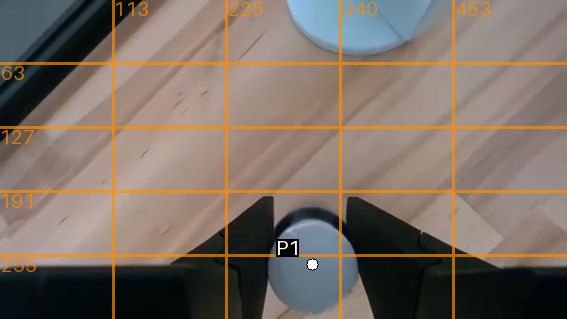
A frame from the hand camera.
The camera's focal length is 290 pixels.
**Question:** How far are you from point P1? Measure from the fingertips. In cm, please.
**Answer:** 2.7 cm, roughly.

